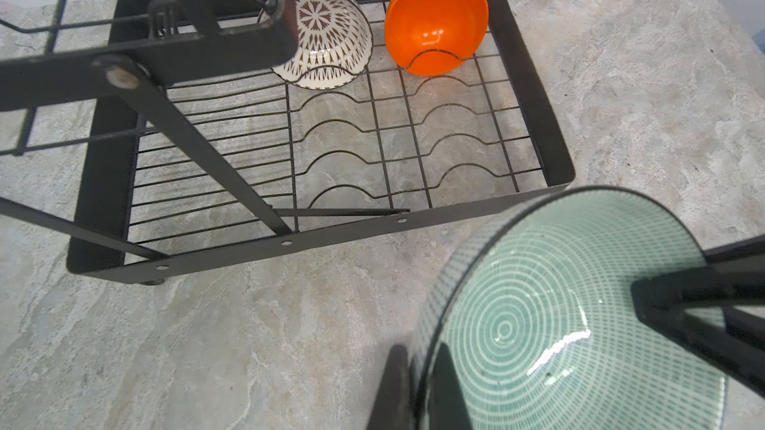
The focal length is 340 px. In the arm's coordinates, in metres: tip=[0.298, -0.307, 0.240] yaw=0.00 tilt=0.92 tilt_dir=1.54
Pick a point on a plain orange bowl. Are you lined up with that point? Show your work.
Plain orange bowl: at (435, 22)
Spot straight below the gripper: (401, 351)
Error right in the picture ≈ 0.033 m
Error up in the picture ≈ 0.305 m
Picture right, in the arm's axes = (cos(yaw), sin(yaw)) = (cos(0.00), sin(0.00)) = (1.000, 0.000)
Picture up, in the arm's axes = (-sin(yaw), cos(yaw)) = (0.000, 1.000)
Move = error right * picture right + error up * picture up = 0.033 * (1.000, 0.000) + 0.305 * (0.000, 1.000) = (0.033, 0.305) m
New position = tip + move = (0.298, -0.307) + (0.033, 0.305) = (0.331, -0.002) m
Distance to move = sqrt(0.033^2 + 0.305^2) = 0.307 m
Lined up (within 0.02 m)? 0.307 >= 0.02, so no
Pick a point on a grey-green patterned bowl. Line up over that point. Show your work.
Grey-green patterned bowl: at (580, 386)
Spot straight below the gripper: (401, 351)
Error right in the picture ≈ 0.070 m
Error up in the picture ≈ -0.010 m
Picture right, in the arm's axes = (cos(yaw), sin(yaw)) = (cos(0.00), sin(0.00)) = (1.000, 0.000)
Picture up, in the arm's axes = (-sin(yaw), cos(yaw)) = (0.000, 1.000)
Move = error right * picture right + error up * picture up = 0.070 * (1.000, 0.000) + (-0.010) * (0.000, 1.000) = (0.070, -0.010) m
New position = tip + move = (0.298, -0.307) + (0.070, -0.010) = (0.368, -0.317) m
Distance to move = sqrt(0.070^2 + (-0.010)^2) = 0.071 m
Lined up before the move (within 0.02 m)? 0.071 >= 0.02, so no
